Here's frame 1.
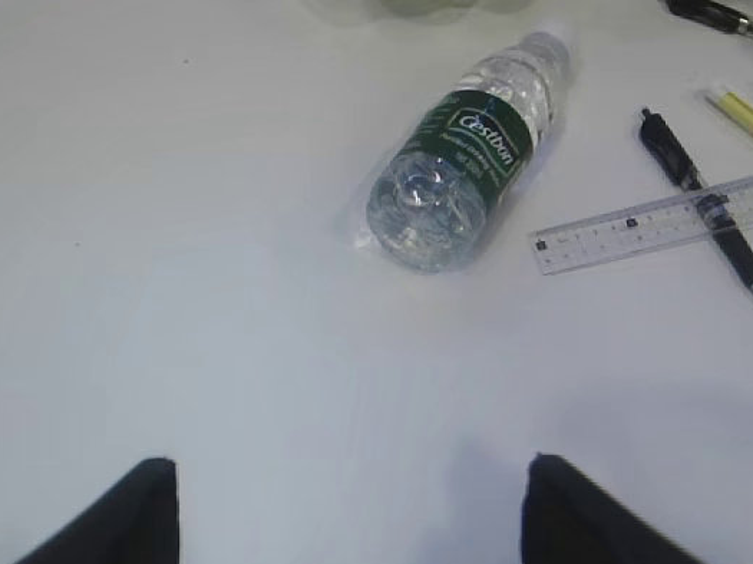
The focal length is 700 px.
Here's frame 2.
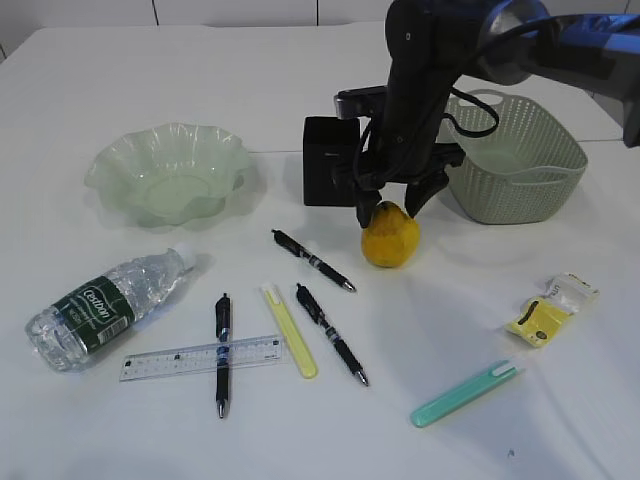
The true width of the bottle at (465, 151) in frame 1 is 2.5 inches.
